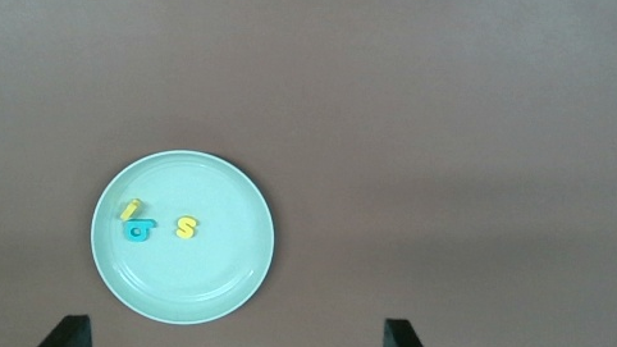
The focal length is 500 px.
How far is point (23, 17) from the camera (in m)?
0.522
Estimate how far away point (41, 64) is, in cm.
53.0
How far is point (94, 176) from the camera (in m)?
0.552
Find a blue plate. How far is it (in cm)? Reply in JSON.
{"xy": [176, 281], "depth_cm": 56.8}
